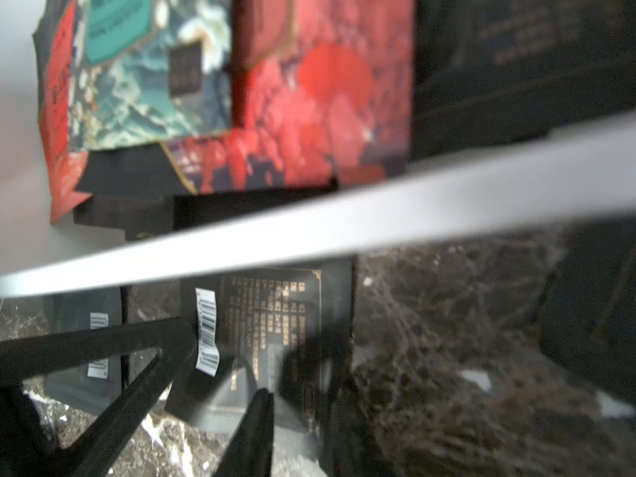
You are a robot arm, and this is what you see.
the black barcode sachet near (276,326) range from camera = 4.2 in
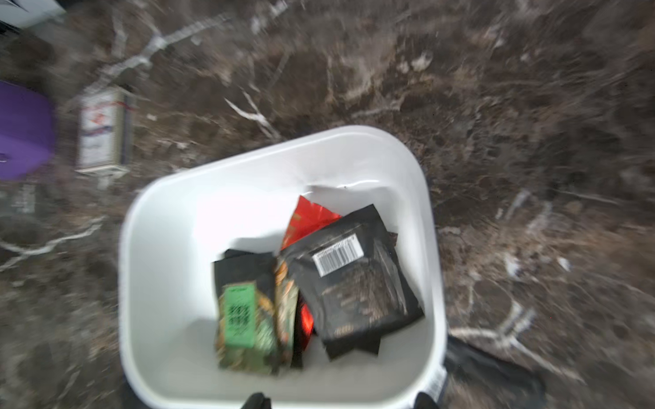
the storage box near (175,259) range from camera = 10.9 in
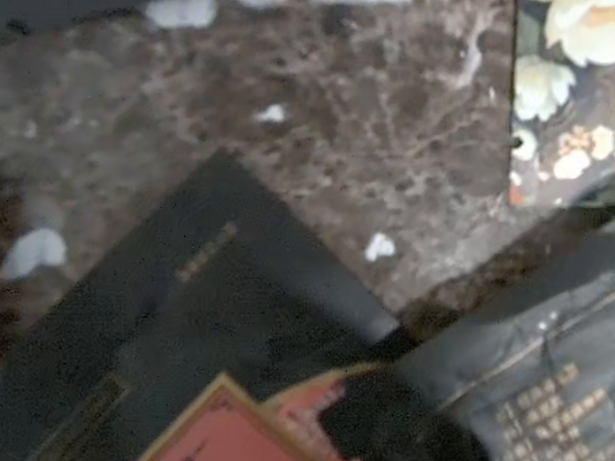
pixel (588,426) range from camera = 3.5 in
